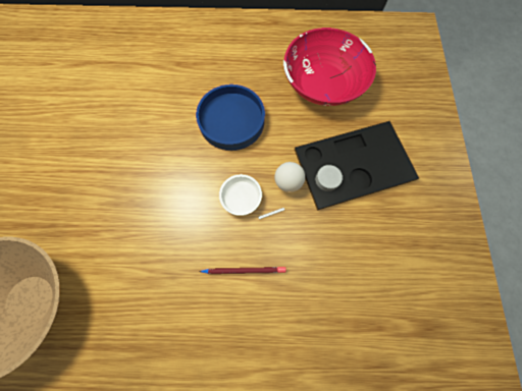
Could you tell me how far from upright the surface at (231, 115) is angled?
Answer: 90°.
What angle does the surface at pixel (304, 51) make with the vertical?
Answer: 38°.
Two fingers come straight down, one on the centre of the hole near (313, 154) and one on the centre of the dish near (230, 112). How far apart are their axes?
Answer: 5.2 inches.
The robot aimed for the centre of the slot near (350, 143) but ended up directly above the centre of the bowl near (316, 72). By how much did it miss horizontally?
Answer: 4.5 inches.
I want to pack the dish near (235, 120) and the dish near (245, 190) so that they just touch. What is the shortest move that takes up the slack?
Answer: 1.8 inches.
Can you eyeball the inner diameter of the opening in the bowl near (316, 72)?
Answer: 4.9 inches.
